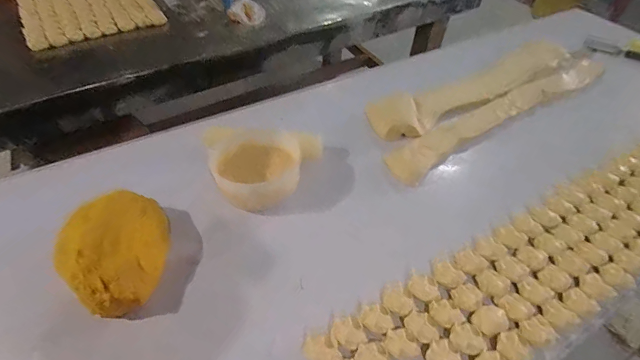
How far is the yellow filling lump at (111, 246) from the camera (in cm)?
56.6
